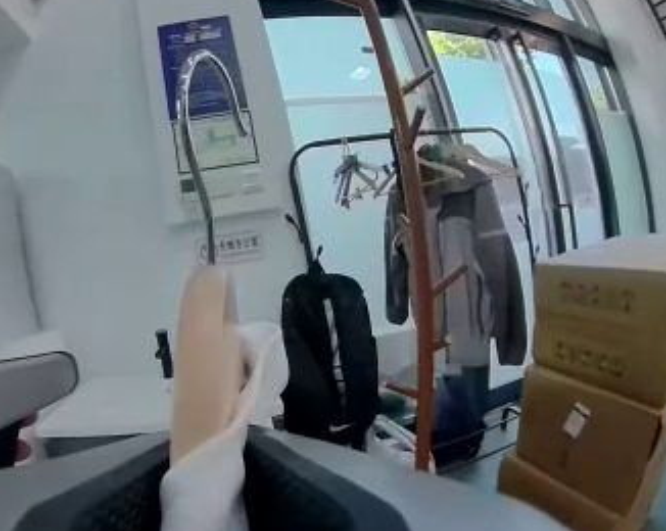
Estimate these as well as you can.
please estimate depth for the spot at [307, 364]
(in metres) Around 0.960 metres.
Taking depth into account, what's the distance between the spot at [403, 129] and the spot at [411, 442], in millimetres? 1271 millimetres
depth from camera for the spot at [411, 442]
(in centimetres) It's 131.4 centimetres away.
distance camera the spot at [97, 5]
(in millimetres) About 857 millimetres from the camera.
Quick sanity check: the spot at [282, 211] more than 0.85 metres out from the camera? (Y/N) Y
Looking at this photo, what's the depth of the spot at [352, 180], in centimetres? It's 125.9 centimetres away.
